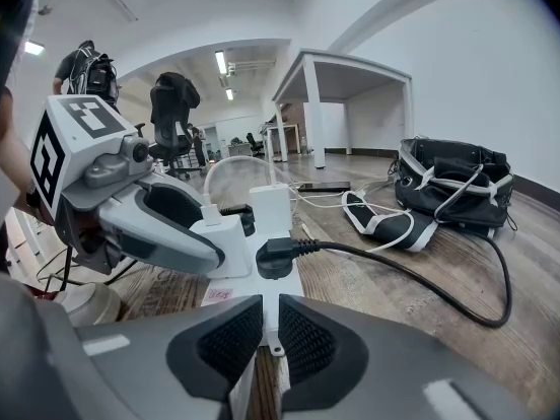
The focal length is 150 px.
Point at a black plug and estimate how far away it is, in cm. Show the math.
Pixel: (277, 254)
Edge pixels: (259, 273), (299, 240)
Apparent span = √((299 - 259)² + (273 - 240)²) = 52 px
Real span ≈ 4.6 cm
Distance from the camera = focal length × real span / apparent span = 150 × 4.6 / 52 = 13.3 cm
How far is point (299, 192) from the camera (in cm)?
50.8
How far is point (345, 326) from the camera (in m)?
0.06
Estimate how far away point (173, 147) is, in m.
1.32
